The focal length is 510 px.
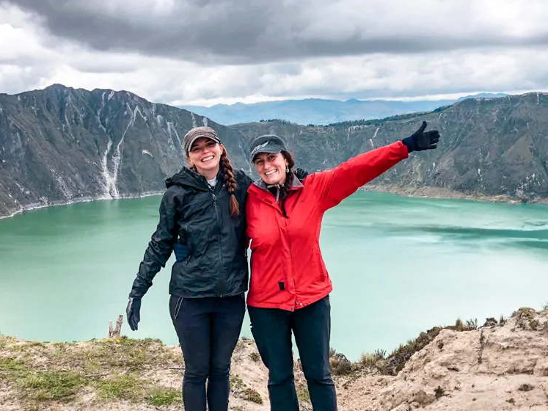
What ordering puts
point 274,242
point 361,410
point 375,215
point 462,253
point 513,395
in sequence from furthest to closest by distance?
point 375,215 > point 462,253 > point 361,410 > point 513,395 > point 274,242

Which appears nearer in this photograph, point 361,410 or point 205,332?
point 205,332

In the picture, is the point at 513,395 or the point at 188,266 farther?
the point at 513,395

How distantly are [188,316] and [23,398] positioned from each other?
281 cm

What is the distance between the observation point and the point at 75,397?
5.36 meters

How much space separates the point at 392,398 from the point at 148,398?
11.6 feet

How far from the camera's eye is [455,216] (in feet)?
237

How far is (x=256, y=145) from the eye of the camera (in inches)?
150

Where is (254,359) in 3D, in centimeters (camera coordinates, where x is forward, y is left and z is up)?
(735, 27, -218)

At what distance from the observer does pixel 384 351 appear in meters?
12.2

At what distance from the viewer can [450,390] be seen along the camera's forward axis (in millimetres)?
6344

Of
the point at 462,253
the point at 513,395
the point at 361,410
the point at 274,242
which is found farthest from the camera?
the point at 462,253

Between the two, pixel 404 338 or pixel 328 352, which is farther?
pixel 404 338

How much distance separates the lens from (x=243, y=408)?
5393 millimetres

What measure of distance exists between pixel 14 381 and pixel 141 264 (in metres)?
3.05

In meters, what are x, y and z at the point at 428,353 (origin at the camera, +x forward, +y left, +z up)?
(7.56, -2.32, -2.21)

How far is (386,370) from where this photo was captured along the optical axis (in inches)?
374

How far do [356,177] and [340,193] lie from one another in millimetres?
170

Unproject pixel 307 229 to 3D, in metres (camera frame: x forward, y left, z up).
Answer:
(3.56, -0.24, -0.17)

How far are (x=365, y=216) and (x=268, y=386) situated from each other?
7061 cm

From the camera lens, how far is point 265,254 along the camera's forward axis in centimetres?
359

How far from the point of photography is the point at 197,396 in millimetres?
3880

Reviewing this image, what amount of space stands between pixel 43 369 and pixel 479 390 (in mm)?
5223
